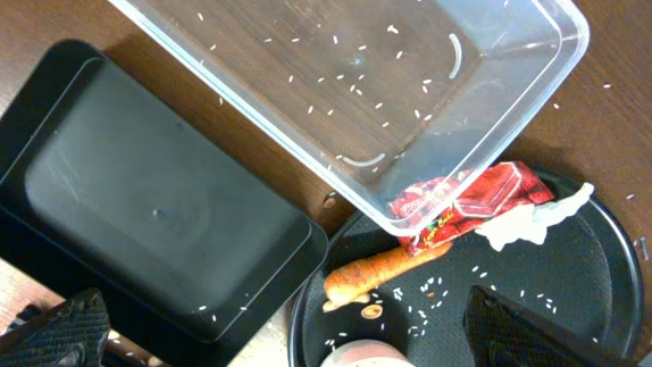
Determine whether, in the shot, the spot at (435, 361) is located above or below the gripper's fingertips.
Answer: below
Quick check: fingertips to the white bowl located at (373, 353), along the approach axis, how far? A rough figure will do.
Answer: 17 centimetres
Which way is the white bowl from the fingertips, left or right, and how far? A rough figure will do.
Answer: right by 8 centimetres
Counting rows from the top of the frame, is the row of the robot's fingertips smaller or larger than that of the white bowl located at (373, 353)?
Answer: smaller
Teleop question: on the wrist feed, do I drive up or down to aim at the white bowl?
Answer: down
